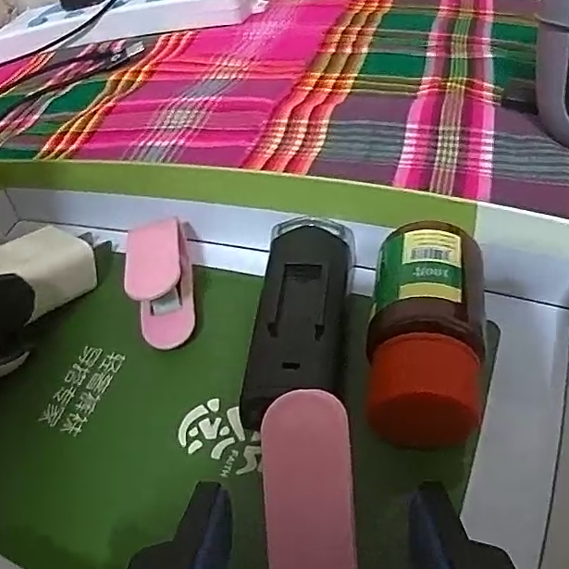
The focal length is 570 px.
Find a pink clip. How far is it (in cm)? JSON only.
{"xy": [308, 499], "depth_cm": 11.4}
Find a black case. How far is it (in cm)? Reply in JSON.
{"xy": [303, 304], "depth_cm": 15.4}
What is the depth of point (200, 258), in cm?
19.8
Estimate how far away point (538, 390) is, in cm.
15.3
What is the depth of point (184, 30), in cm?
37.2
